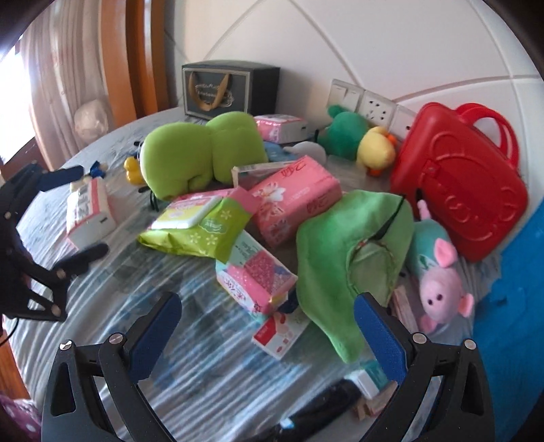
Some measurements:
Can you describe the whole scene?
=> Many colourful packages, soft toys and other items are piled on a grey surface with a wood-grain look. Black gripper fingers come in from the bottom of the view, and part of another black mechanical device shows at the left. A pale wall and a curtain are visible in the background.
Work out how far the point at pixel (439, 272) is from the frog plush at pixel (197, 153). Measure in mm.
=> Approximately 364 millimetres
Give the depth of the frog plush at pixel (197, 153) relative to the camera. Measure in mm.
=> Approximately 274 millimetres
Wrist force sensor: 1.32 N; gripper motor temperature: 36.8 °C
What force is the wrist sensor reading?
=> 1.32 N
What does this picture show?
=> A robot gripper's black fingers reach toward a jumble of packages, plush toys and other items on a grey surface.
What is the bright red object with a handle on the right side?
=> It is a red case with a carrying handle.
